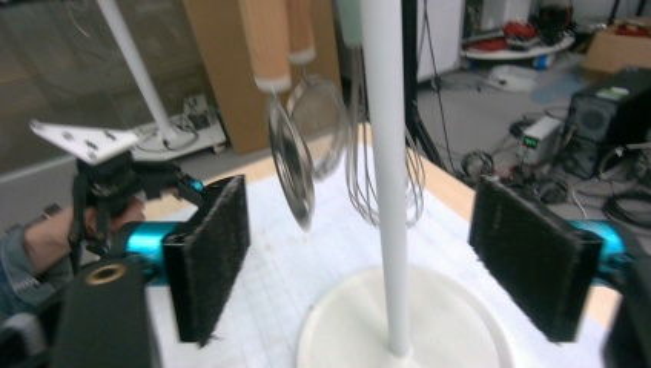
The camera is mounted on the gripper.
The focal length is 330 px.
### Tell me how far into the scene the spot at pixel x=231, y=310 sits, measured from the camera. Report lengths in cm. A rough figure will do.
~41 cm

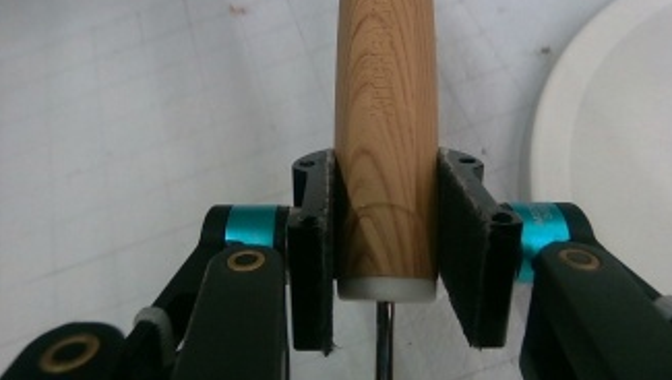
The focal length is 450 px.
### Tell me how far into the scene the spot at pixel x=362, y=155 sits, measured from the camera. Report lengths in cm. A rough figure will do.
~8 cm

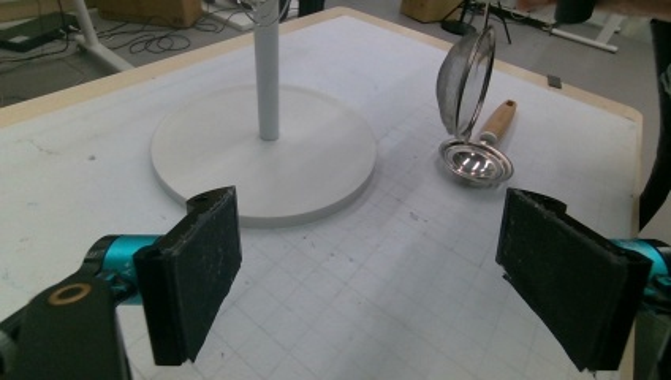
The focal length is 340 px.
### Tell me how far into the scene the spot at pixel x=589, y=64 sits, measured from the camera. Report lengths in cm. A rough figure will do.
~236 cm

